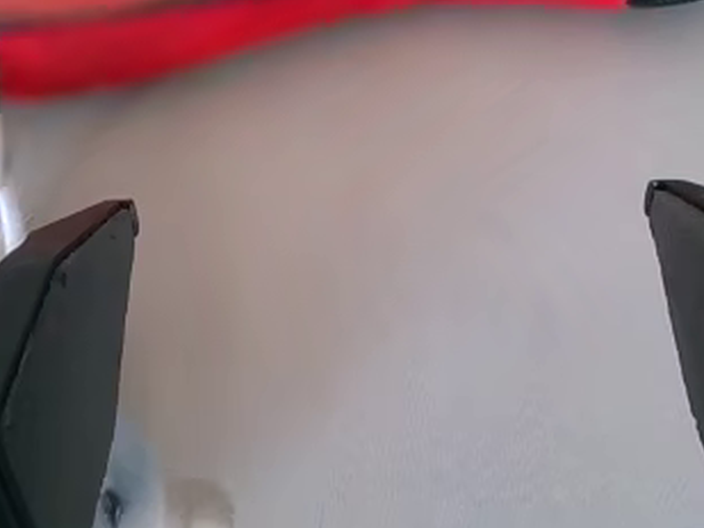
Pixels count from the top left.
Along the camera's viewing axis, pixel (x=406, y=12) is 229 mm out.
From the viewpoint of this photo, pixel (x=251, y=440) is 174 mm away.
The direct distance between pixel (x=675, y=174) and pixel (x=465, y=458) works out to 83 mm.
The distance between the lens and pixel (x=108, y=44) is 215 mm.
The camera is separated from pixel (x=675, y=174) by 204 mm.
